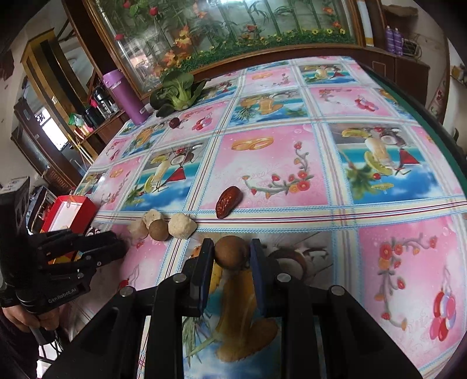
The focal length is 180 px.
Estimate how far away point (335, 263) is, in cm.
10.5
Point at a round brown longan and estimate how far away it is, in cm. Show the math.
Pixel: (232, 252)
Edge pixels: (229, 270), (232, 235)
Apparent span = √((232 - 229)² + (270 - 235)²) = 35 px
Real span ≈ 2.4 cm
Distance from the camera = focal length · real span / apparent span = 180 · 2.4 / 35 = 12.3 cm
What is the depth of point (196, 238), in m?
0.159
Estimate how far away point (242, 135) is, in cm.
23.6
